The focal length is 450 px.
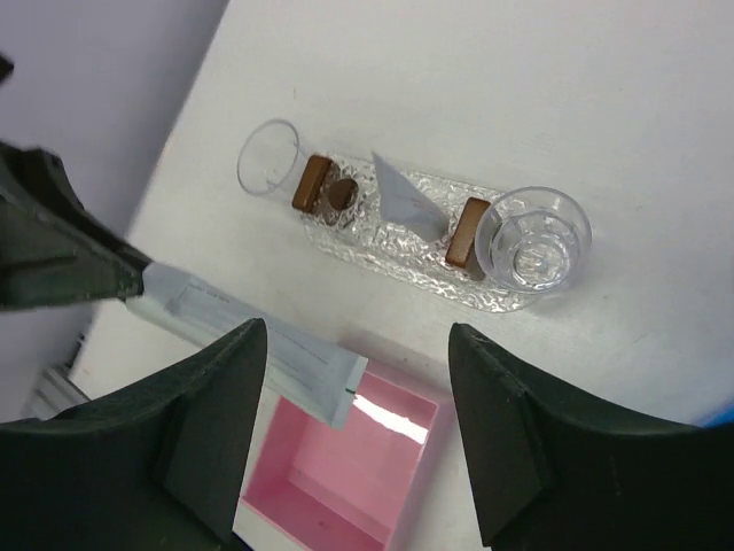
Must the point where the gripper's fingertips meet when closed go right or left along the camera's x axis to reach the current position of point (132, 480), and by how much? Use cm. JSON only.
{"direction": "left", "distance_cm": 3.0}

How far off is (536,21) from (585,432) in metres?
0.513

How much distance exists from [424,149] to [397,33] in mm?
158

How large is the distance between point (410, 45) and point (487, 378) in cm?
51.1

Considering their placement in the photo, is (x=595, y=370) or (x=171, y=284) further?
(x=595, y=370)

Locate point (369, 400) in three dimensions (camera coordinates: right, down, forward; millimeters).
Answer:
(5, 130, 467)

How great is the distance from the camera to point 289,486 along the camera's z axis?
0.481 metres

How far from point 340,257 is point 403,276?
0.081 metres

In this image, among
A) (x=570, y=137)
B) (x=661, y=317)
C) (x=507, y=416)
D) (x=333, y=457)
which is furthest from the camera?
(x=333, y=457)

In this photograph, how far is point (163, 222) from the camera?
65.4 centimetres

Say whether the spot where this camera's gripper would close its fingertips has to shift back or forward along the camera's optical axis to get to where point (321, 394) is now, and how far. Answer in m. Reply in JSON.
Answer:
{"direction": "forward", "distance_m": 0.108}

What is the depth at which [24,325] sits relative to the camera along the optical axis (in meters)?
0.658

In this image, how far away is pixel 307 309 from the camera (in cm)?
52.2

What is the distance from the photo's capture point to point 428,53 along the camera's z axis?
0.510 meters

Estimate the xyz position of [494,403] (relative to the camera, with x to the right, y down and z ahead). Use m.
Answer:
(0.028, 0.028, 0.097)

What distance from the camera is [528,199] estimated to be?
0.362 meters

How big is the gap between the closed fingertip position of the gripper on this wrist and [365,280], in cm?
34.7

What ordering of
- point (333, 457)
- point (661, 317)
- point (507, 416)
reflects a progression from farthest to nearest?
1. point (333, 457)
2. point (661, 317)
3. point (507, 416)

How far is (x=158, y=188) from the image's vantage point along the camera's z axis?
67.1 centimetres

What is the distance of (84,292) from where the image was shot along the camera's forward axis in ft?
0.764

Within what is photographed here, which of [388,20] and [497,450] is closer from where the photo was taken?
[497,450]

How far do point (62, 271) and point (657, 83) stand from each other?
0.486m

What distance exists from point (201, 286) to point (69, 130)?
0.517 m

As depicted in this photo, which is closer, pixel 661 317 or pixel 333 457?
pixel 661 317

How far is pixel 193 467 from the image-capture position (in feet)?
0.280

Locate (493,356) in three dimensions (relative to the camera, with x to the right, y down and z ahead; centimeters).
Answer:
(3.1, 2.0, 10.8)

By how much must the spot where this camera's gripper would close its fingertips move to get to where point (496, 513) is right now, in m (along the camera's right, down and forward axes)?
(0.031, 0.033, -0.052)
